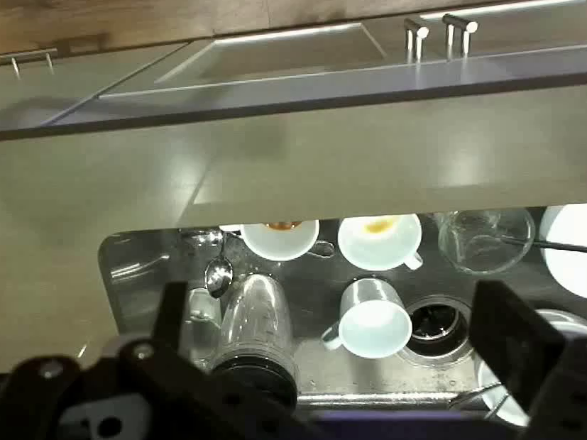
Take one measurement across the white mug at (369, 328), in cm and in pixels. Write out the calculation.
Physical span ≈ 9.9 cm
Opposite edges: (357, 355), (390, 286)
Span in the image = √((390 - 357)² + (355 - 286)²) = 76 px
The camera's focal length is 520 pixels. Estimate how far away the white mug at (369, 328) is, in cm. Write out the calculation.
Depth = focal length · physical span / span in the image = 520 · 9.9 / 76 = 67.7 cm
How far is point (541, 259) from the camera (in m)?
0.61
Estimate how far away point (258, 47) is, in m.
0.95
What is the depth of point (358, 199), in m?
0.44
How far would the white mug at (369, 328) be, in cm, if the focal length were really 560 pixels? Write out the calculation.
Depth = focal length · physical span / span in the image = 560 · 9.9 / 76 = 72.9 cm
